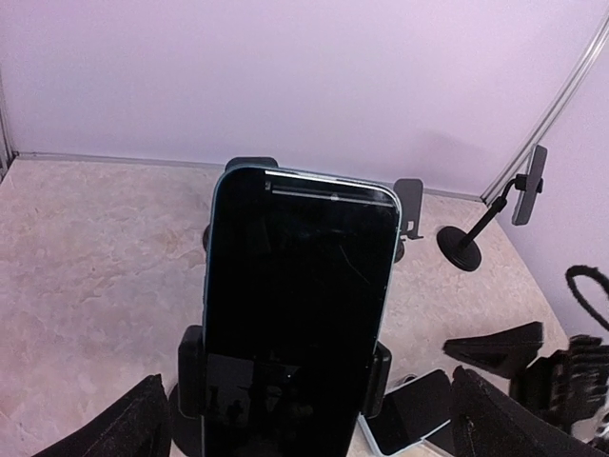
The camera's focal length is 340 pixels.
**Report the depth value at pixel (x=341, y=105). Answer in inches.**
About 22.7 inches.

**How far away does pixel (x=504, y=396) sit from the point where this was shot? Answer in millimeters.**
About 70 millimeters.

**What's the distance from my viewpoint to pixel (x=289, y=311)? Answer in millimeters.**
About 121 millimeters.

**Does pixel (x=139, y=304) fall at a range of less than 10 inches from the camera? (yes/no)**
No.

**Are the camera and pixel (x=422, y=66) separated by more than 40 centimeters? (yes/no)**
Yes.

